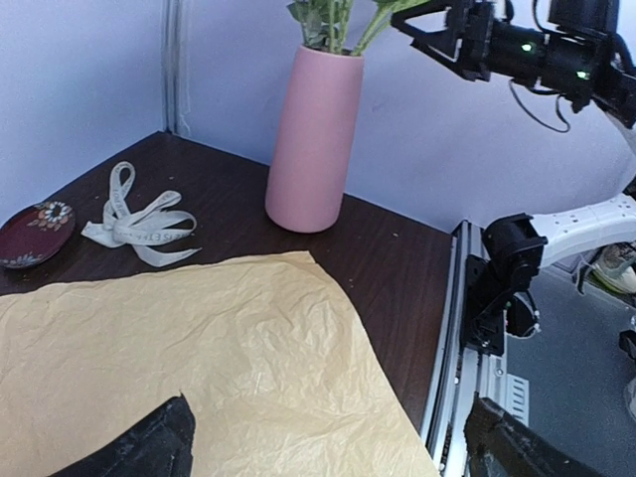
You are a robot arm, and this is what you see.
Input: What is the lateral distance, with direction, from the gripper tips to the fuzzy green leafy stem at x=323, y=19? Use cm.
Output: left: 0.9 cm
Input: How far must the jaws travel forward to reach the level of the fuzzy green leafy stem at x=323, y=19?
A: 68.7 cm B: 35.4 cm
Output: B
Input: Advance the TCP 20 cm along its approach direction: would it remain short of the pink vase at x=316, y=128?
A: No B: Yes
Output: B
Input: Is it an upward or downward move in the gripper's image to point at the pink vase at x=316, y=128?
A: up B: down
Output: A
Input: Say whether the pink vase at x=316, y=128 is left of the gripper.
A: Yes B: No
Output: A
Input: How should the TCP move vertically in its camera image, up or down, to point straight at the fuzzy green leafy stem at x=323, y=19?
A: up B: down
Output: A
